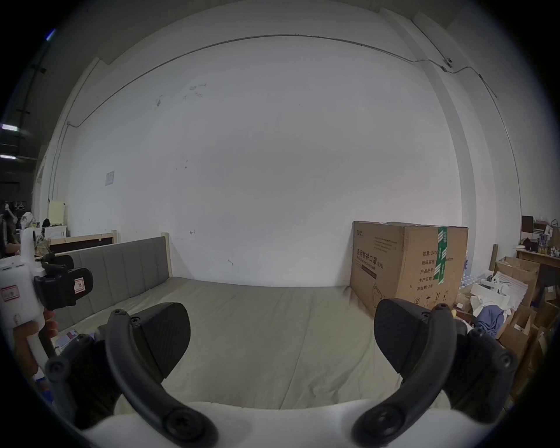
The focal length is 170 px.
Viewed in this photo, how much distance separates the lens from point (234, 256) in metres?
1.230

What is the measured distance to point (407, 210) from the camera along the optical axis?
1119mm

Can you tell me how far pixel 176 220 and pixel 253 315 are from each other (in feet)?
3.329

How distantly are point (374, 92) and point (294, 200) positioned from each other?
1.340 m

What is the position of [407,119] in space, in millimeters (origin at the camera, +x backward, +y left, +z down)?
(-1061, -1220, -1009)

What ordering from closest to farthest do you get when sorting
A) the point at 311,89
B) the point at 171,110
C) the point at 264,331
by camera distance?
the point at 264,331 → the point at 311,89 → the point at 171,110

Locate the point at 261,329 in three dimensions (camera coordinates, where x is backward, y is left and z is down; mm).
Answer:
(-666, 85, 486)

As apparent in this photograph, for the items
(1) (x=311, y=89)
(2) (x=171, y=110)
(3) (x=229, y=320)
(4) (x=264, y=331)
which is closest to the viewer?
(4) (x=264, y=331)

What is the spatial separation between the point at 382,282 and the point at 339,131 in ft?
3.681

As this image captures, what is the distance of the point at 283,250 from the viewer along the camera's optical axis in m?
1.208

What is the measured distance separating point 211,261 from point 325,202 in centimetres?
99.1

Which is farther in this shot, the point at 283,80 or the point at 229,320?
the point at 283,80

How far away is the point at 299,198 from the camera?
1.185 m

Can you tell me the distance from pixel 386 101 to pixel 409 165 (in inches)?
26.25

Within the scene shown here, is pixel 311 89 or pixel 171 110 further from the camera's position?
pixel 171 110

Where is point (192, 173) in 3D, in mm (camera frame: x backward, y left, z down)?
(-1223, 728, -429)

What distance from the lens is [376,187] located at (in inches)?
44.79

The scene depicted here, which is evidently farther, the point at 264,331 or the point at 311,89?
the point at 311,89

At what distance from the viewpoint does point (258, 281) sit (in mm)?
1226

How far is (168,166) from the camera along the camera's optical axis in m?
1.235

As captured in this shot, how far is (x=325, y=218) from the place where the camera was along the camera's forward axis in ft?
3.874

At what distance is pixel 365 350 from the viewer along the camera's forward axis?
1.569 feet

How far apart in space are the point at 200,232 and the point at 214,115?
1.030m
